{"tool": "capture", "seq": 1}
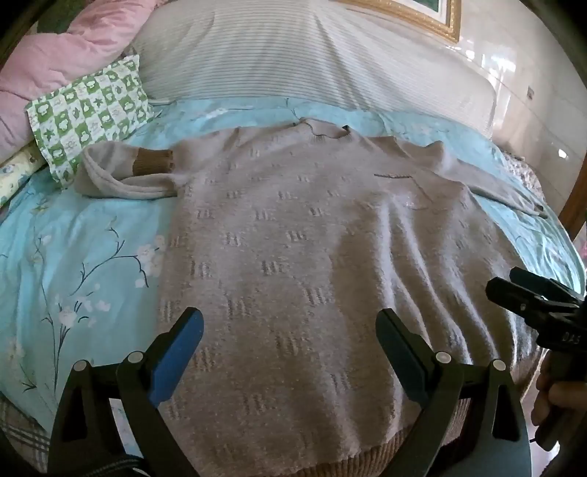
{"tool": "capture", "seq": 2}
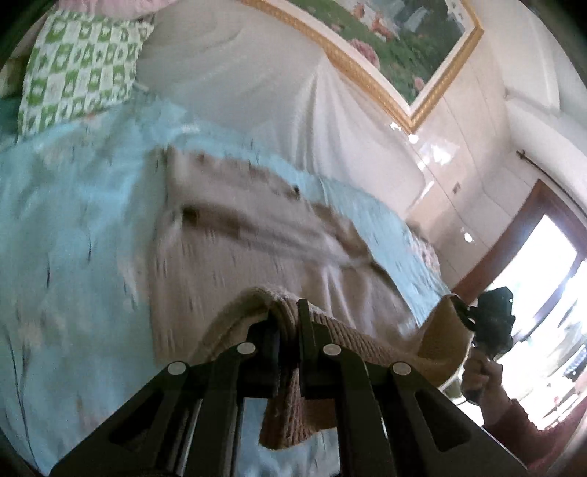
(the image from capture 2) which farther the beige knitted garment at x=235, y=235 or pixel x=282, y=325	the beige knitted garment at x=235, y=235
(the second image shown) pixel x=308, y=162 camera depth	0.716 m
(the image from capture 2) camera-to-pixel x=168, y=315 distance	0.180 m
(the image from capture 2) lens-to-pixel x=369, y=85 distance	0.762 m
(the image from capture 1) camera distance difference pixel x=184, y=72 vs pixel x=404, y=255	0.208 m
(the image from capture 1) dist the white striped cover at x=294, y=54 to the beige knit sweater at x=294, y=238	0.564 m
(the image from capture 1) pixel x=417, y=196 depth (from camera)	0.315 m
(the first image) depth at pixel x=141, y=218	0.251 m
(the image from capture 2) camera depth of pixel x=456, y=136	1.032 m
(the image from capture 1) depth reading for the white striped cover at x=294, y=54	0.455 m
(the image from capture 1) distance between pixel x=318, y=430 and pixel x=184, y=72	0.750 m
